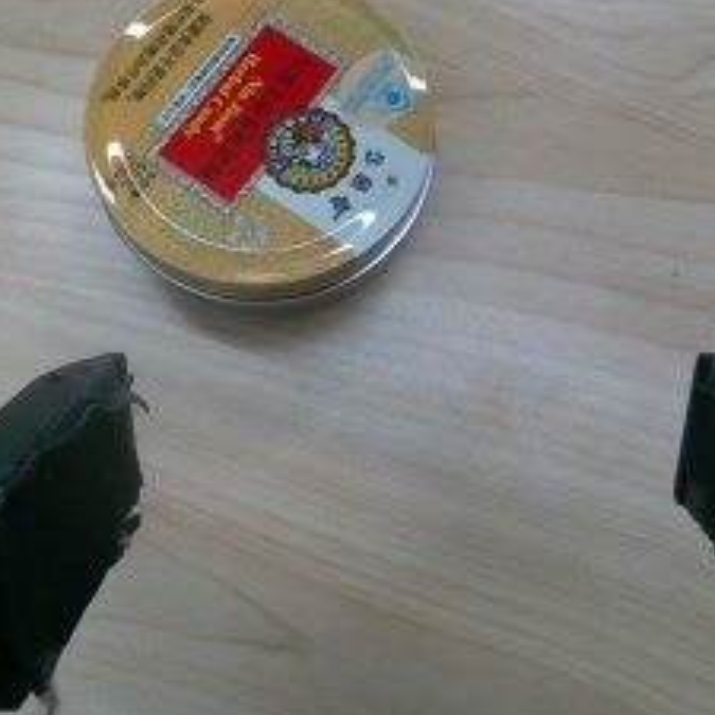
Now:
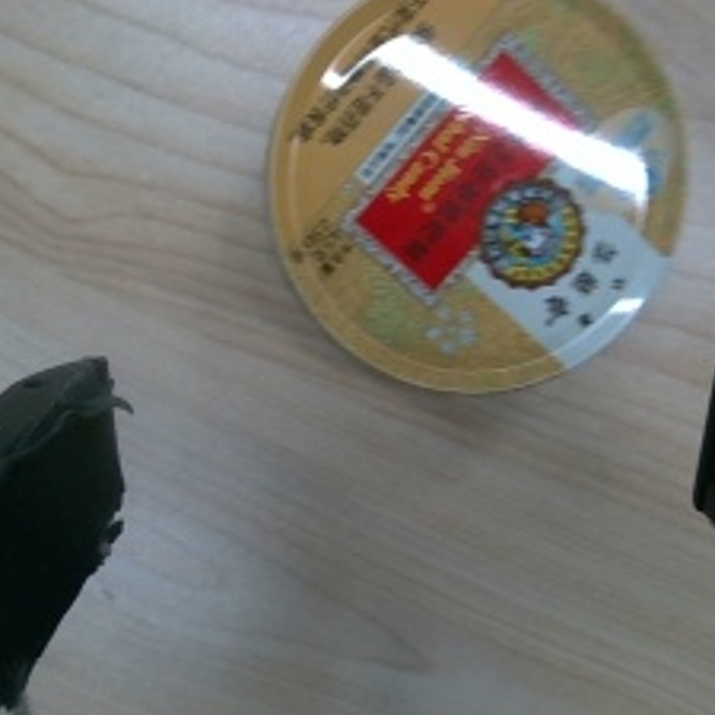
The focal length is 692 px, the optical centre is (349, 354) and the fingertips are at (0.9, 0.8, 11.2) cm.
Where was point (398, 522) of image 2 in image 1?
[252, 476]
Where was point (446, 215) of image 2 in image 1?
[234, 142]
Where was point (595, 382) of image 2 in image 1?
[423, 317]
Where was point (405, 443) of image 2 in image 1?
[251, 393]
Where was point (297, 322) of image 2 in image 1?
[141, 291]
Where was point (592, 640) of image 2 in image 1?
[480, 595]
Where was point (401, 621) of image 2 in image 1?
[267, 588]
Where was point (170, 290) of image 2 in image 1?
[27, 275]
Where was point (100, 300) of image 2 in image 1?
out of view
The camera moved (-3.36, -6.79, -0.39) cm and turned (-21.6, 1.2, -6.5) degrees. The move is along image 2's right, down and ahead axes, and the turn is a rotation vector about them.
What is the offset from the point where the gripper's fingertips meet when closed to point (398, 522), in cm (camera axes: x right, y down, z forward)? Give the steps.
Match in image 1: (252, 476)
Lens distortion: small
Corrected for the turn = (252, 476) rotated by (21.6, -1.2, 6.5) degrees = (238, 200)
Parallax in y = 200 - 522 = -322 px
Pixels from centre = 200 - 354 = -154 px
Depth = (focal length · move down - pixels from centre · move ahead) / parallax = (692 · (-6.79) - (-154) · (-0.39)) / (-322) = (-4698.68 - 60.06) / (-322) = -4758.74 / (-322) = 14.8 cm
Right of the camera = (x - centre x) · depth / focal length = (398 - 349) · 14.8 / 692 = 1.0 cm
Down from the camera = (y - centre y) · depth / focal length = (522 - 354) · 14.8 / 692 = 3.6 cm
From the fingertips = (right, down, depth) - fingertips = (1.0, 3.6, 14.8) - (0.9, 0.8, 11.2) = (0.1, 2.8, 3.6) cm
Between the fingers? no
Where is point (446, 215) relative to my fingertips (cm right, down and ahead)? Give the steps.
Match in image 1: (234, 142)
Lens distortion: small
Corrected for the turn = (234, 142) rotated by (21.6, -1.2, 6.5) degrees = (239, -217)
Parallax in y = -217 - 215 = -432 px
Pixels from centre = -217 - 354 = -571 px
Depth = (focal length · move down - pixels from centre · move ahead) / parallax = (692 · (-6.79) - (-571) · (-0.39)) / (-432) = (-4698.68 - 222.69) / (-432) = -4921.37 / (-432) = 11.4 cm
Right of the camera = (x - centre x) · depth / focal length = (446 - 349) · 11.4 / 692 = 1.6 cm
Down from the camera = (y - centre y) · depth / focal length = (215 - 354) · 11.4 / 692 = -2.3 cm
From the fingertips = (right, down, depth) - fingertips = (1.6, -2.3, 11.4) - (0.9, 0.8, 11.2) = (0.7, -3.1, 0.2) cm
Between the fingers? no
